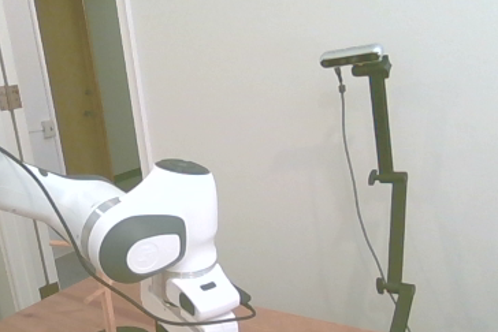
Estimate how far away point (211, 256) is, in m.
0.687
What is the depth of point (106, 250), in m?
0.594
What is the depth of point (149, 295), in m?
0.793
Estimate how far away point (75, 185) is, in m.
0.677
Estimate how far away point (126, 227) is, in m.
0.593
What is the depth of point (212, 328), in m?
0.657
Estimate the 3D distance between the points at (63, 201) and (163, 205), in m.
0.133
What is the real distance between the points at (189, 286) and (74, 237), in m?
0.153
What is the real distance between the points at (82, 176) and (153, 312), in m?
0.229
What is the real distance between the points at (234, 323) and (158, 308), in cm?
14.5
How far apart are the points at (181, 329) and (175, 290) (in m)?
0.081
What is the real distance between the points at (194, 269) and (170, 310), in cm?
10.1
